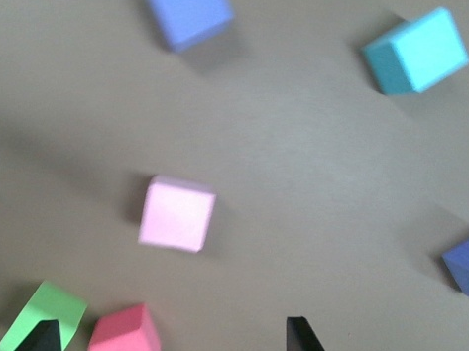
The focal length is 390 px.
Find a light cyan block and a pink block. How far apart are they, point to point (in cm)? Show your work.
Light cyan block: pixel (417, 51), depth: about 37.9 cm
Pink block: pixel (176, 213), depth: about 38.3 cm
Difference in the image plane: about 29.0 cm
Depth difference = 38.3 - 37.9 = 0.4 cm
Total distance = sqrt(difference in the image plane^2 + depth difference^2) = sqrt(29.0^2 + 0.4^2) = 29.0 cm
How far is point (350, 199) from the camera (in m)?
0.459
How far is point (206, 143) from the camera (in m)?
0.436
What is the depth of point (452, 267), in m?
0.470
